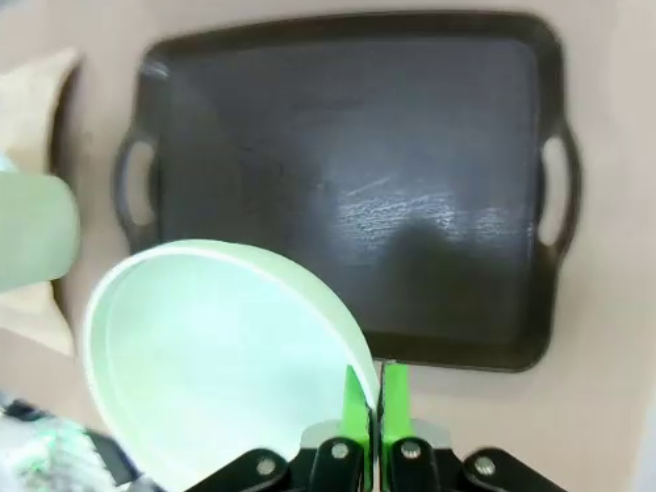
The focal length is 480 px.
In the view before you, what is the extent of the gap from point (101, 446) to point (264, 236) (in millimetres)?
555

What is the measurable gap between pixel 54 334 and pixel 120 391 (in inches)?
18.38

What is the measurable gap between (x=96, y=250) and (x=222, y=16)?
11.34 inches

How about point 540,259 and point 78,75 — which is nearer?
point 540,259

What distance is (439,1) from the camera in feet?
1.220

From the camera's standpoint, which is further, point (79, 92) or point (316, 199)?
point (79, 92)

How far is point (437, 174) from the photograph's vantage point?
0.379m

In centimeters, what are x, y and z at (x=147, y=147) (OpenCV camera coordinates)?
(-18.9, -10.3, 47.1)

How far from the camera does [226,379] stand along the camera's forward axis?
0.169 metres

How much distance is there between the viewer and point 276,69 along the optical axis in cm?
41.7

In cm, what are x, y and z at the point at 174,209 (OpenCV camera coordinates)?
(-15.3, -3.7, 45.8)

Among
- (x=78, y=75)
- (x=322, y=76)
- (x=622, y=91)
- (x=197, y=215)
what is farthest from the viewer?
(x=78, y=75)

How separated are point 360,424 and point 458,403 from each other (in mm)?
309

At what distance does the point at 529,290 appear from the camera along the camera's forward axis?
14.26 inches

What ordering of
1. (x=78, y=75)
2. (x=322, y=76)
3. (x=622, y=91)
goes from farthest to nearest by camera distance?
(x=78, y=75)
(x=322, y=76)
(x=622, y=91)

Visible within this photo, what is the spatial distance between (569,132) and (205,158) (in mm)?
322

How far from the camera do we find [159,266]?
0.148 metres

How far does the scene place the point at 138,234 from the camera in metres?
0.458

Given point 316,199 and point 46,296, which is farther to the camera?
point 46,296

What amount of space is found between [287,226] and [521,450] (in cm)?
29.1

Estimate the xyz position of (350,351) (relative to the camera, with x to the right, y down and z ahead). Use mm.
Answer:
(6, 28, 125)

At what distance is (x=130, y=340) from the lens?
16.2cm

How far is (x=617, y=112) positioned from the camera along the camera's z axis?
33.2 centimetres
